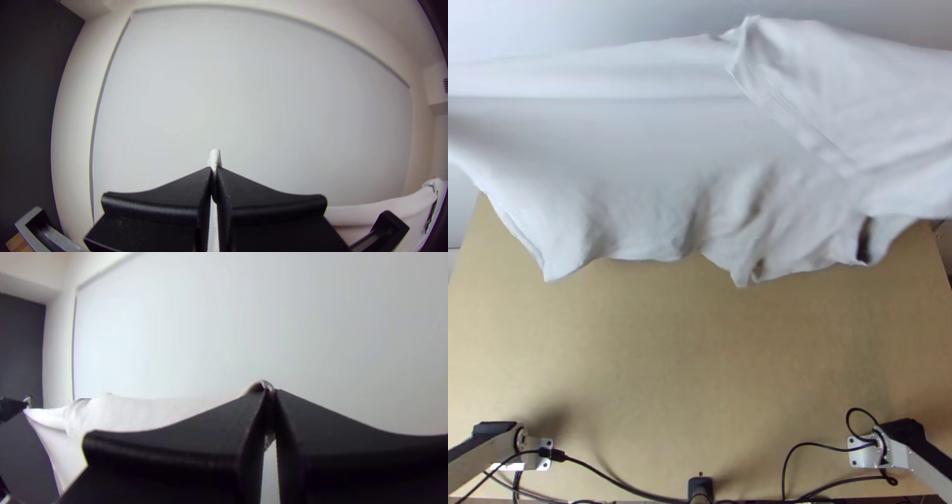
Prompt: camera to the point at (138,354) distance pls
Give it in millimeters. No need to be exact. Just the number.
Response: 913

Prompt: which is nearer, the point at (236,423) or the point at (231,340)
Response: point at (236,423)

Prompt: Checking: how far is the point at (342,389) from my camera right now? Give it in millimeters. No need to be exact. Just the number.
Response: 561

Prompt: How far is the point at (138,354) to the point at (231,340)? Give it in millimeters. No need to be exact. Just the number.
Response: 383

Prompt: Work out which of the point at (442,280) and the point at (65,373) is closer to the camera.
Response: point at (442,280)

